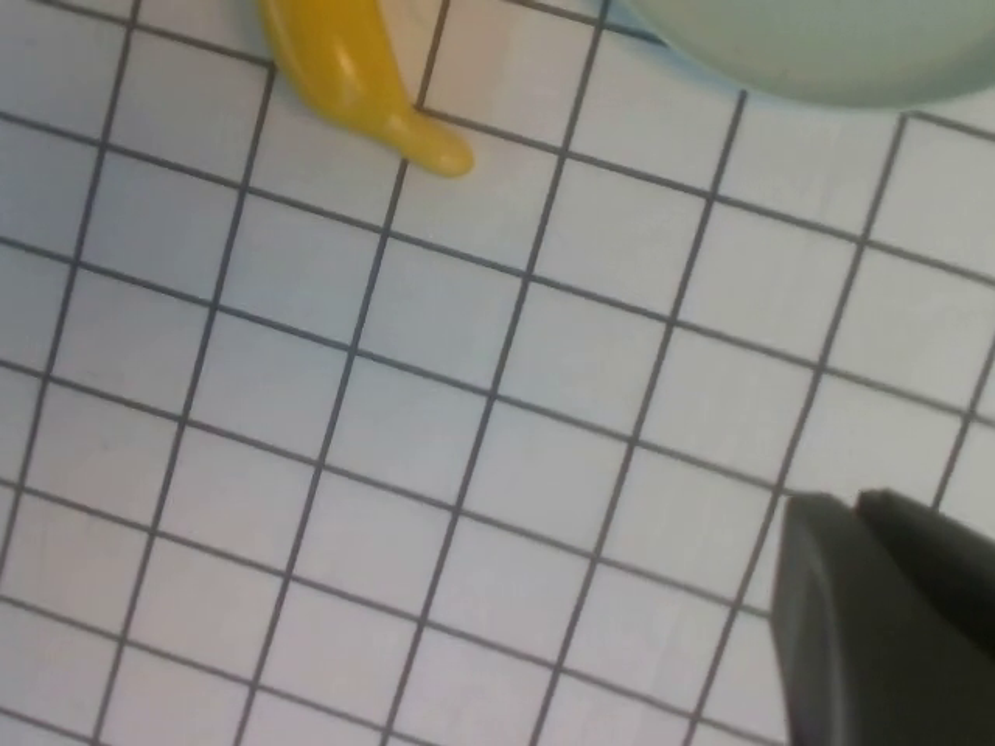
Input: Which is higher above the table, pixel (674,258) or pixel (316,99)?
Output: pixel (316,99)
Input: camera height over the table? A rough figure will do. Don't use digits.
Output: three hundred seven millimetres
